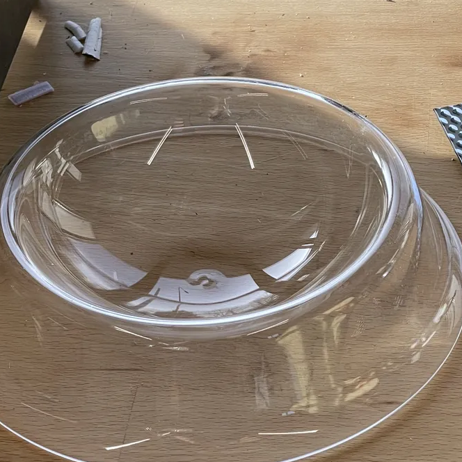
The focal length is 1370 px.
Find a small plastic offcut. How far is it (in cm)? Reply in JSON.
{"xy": [30, 93], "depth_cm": 86.3}
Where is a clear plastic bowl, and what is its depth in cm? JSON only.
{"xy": [203, 281], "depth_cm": 77.9}
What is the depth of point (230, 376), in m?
0.669
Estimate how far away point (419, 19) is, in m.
0.919
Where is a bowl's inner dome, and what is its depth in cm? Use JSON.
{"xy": [197, 217], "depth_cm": 80.2}
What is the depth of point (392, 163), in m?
0.757
